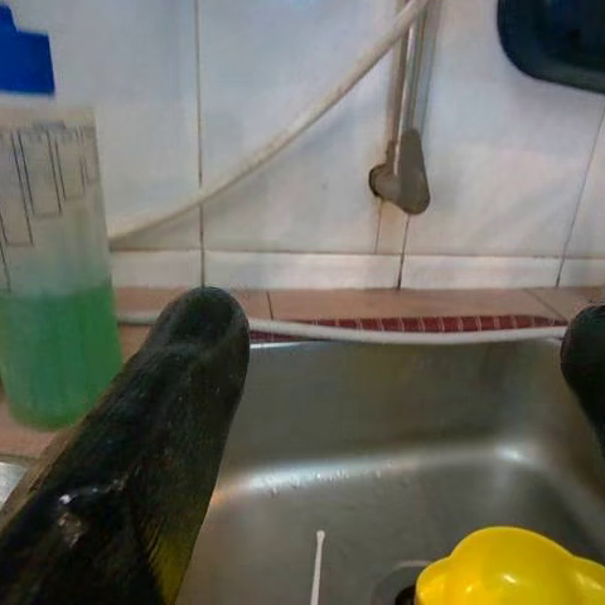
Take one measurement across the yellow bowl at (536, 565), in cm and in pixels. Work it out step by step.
True size ~ 12.9 cm
Endpoints: (429, 565), (603, 565)
Apparent size = 603 - 429 = 174 px
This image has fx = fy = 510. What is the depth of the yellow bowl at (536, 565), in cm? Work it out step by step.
Depth = focal length * true size / apparent size = 510 * 12.9 / 174 = 37.8 cm
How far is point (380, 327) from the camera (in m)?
0.446
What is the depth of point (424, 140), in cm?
46.7
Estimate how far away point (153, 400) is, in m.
0.065
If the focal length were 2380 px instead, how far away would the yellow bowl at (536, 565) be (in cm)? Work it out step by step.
Depth = focal length * true size / apparent size = 2380 * 12.9 / 174 = 176.4 cm
